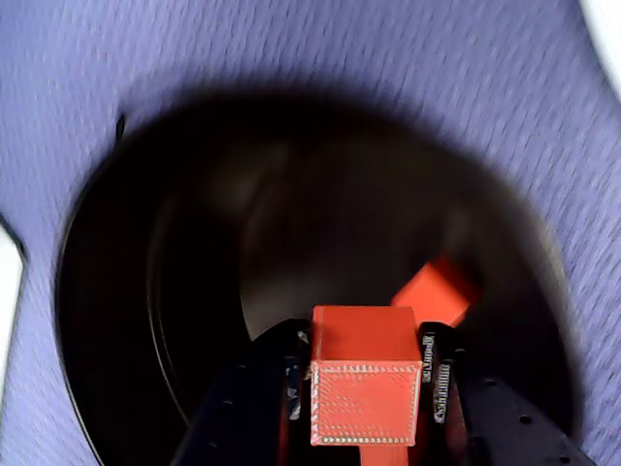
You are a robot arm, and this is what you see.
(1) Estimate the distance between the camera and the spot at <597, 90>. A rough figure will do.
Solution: 0.17 m.
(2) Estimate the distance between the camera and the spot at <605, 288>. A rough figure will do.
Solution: 0.18 m.
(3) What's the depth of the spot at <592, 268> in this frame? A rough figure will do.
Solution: 0.18 m.
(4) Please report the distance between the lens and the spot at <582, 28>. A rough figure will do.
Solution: 0.16 m.
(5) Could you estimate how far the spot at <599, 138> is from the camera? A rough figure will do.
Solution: 0.17 m.
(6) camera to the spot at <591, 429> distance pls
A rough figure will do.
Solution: 0.19 m.
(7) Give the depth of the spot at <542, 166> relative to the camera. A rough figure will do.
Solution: 0.18 m.
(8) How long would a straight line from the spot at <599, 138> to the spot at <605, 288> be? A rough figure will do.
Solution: 0.06 m.
